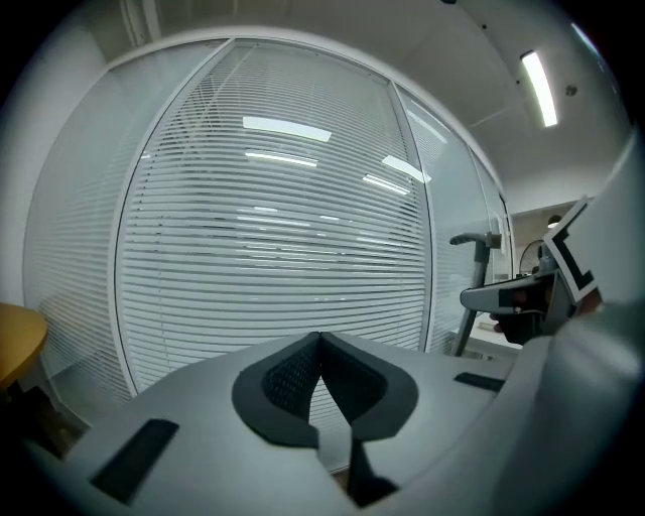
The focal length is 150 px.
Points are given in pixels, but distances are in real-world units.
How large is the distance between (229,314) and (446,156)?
1.397 metres

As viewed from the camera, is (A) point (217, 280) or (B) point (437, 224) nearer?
(A) point (217, 280)

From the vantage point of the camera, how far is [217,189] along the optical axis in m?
0.326

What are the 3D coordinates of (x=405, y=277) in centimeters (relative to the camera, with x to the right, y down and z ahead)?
(30.1, 7.1, 50.5)

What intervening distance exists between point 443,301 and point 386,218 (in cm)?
48.4

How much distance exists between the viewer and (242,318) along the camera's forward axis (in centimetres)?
33.2

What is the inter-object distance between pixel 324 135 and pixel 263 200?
0.322 m

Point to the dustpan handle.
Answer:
[481,260]

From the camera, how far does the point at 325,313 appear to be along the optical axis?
0.399 metres

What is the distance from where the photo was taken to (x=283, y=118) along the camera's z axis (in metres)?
0.396

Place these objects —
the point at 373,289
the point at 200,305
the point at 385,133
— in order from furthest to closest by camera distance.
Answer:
the point at 385,133, the point at 373,289, the point at 200,305

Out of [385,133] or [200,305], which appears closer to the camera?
[200,305]

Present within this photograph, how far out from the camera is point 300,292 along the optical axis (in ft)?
1.257

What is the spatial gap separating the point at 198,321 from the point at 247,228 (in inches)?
10.44

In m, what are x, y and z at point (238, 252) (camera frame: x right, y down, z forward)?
(-0.202, -0.013, 0.340)

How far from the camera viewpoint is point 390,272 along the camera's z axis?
0.482m

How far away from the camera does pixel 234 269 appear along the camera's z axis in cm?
33.5

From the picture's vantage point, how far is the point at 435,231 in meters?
0.582
